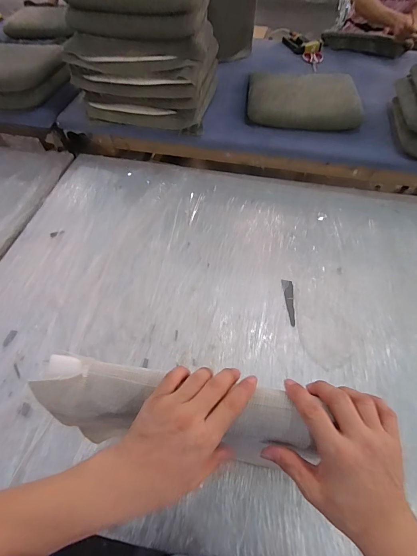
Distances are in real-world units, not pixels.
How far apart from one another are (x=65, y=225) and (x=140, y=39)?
0.656 metres

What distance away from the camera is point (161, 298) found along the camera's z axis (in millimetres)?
956

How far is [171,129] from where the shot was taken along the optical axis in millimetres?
1237

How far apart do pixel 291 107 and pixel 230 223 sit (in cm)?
50.7

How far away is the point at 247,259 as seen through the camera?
1.035 metres

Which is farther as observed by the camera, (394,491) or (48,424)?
(48,424)

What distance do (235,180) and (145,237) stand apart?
0.445 metres

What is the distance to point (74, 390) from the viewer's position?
0.378 meters

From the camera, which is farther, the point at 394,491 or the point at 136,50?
the point at 136,50

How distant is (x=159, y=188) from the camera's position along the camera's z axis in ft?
3.974

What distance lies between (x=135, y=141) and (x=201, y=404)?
4.188ft

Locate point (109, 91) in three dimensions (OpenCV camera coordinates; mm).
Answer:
(-355, -669, 1121)

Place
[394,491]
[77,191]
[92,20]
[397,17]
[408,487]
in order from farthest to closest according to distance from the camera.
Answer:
[397,17] → [77,191] → [92,20] → [408,487] → [394,491]

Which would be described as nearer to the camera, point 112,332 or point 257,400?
point 257,400

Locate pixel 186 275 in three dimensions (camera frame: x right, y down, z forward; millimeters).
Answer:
(-71, -7, 1004)

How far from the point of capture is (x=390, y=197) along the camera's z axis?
118.8 cm

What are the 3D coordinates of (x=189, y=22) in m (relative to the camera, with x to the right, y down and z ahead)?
(-0.058, -0.790, 0.967)

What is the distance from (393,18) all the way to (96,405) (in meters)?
1.903

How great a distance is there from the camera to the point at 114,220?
3.706ft

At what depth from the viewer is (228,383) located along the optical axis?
36.6cm

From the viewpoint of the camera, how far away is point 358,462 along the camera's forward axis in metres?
0.305

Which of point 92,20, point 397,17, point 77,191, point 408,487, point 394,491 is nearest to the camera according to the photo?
point 394,491

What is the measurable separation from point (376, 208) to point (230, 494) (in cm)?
102.0
